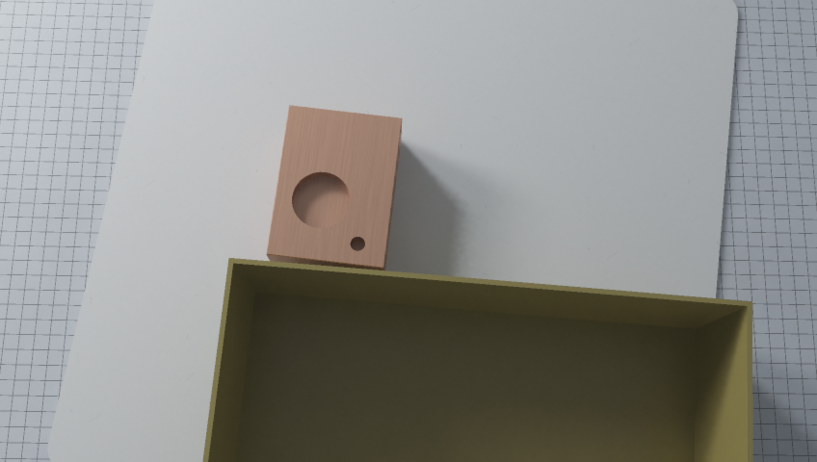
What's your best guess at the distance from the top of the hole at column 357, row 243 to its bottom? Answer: Approximately 0.5 in.
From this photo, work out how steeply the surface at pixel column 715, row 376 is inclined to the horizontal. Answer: Approximately 90°.
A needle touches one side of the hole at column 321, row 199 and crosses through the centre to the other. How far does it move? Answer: Approximately 1.5 in.
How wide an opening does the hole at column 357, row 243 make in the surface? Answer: Approximately 0.4 in.
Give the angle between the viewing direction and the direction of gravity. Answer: Approximately 14°.
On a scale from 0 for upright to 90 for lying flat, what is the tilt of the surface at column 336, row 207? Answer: Approximately 90°.
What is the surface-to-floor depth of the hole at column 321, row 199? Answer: Approximately 0.4 in.
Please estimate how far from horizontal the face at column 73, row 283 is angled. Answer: Approximately 0°.
